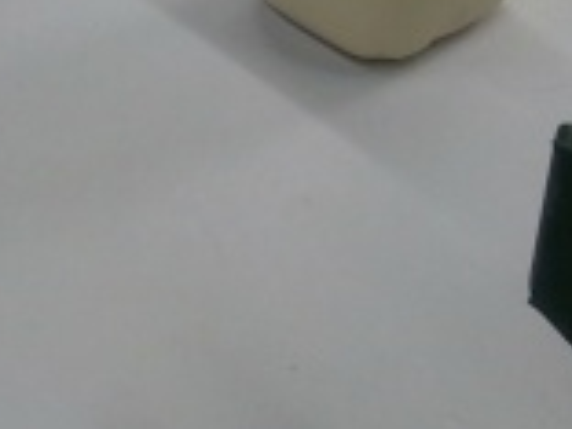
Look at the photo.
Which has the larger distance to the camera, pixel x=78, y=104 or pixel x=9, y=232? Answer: Pixel x=78, y=104
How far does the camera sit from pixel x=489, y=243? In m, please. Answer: 0.236 m
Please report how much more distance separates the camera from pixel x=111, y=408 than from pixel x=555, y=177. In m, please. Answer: 0.095 m
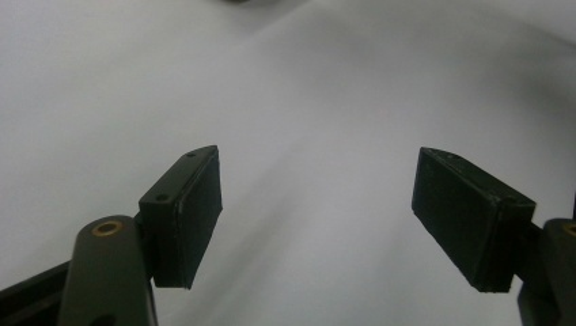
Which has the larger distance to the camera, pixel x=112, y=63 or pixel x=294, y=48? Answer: Pixel x=294, y=48
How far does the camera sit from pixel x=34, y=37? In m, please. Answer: 0.194 m
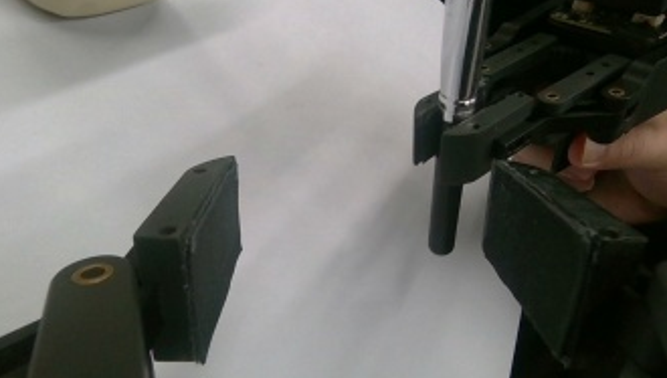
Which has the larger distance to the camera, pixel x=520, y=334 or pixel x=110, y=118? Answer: Pixel x=520, y=334
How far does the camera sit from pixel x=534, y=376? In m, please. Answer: 0.278 m
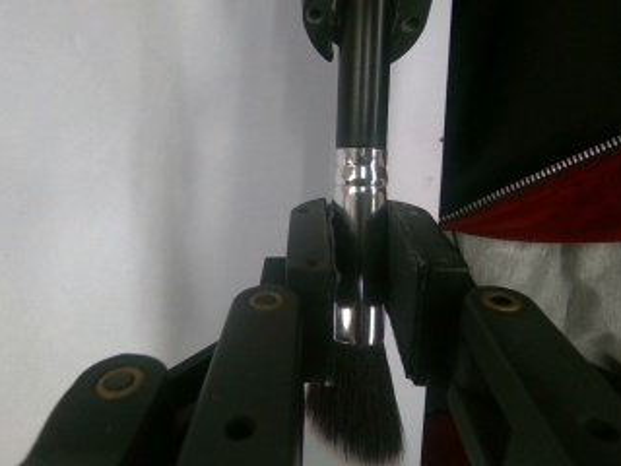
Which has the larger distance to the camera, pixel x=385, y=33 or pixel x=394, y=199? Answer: Pixel x=394, y=199
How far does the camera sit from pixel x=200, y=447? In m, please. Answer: 0.046 m
